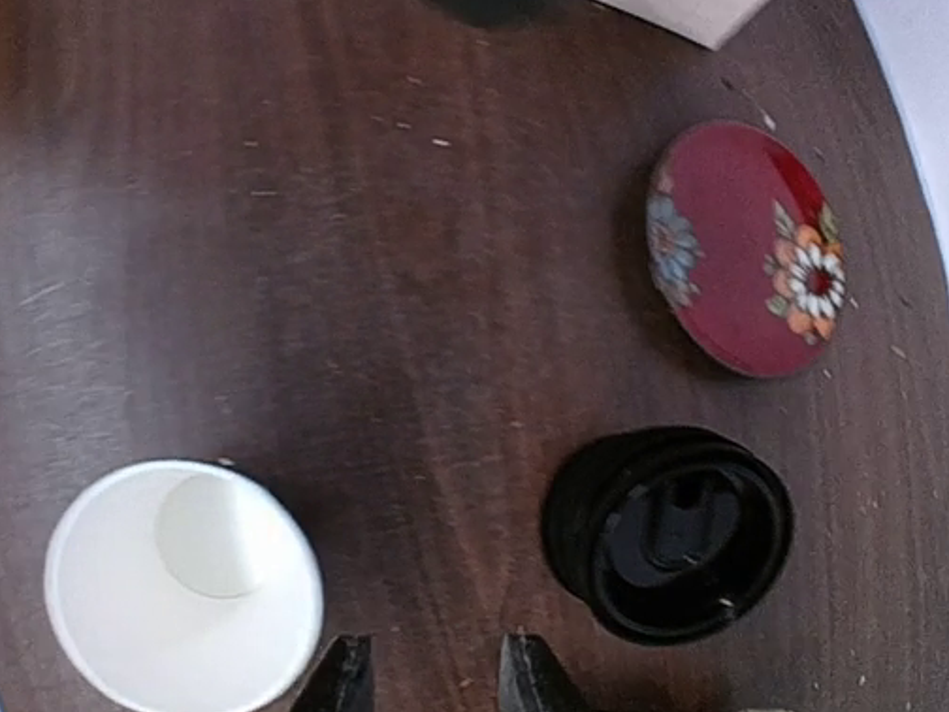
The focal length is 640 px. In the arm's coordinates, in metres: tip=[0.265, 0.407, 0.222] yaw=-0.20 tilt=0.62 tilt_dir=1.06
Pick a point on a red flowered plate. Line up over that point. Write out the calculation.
Red flowered plate: at (746, 253)
Spot straight below the gripper: (344, 514)
Gap right in the image: about 0.237 m
Gap up in the image: about 0.138 m
Image right, in the arm's axes = (cos(yaw), sin(yaw)) = (cos(-0.20), sin(-0.20)) = (0.980, -0.199)
Image up, in the arm's axes = (-sin(yaw), cos(yaw)) = (0.199, 0.980)
Move = gap right * image right + gap up * image up = 0.237 * (0.980, -0.199) + 0.138 * (0.199, 0.980) = (0.260, 0.088) m
New position = tip + move = (0.265, 0.407) + (0.260, 0.088) = (0.525, 0.495) m
Distance to move = sqrt(0.260^2 + 0.088^2) = 0.274 m
Lined up to begin with (within 0.02 m)? 0.274 >= 0.02, so no
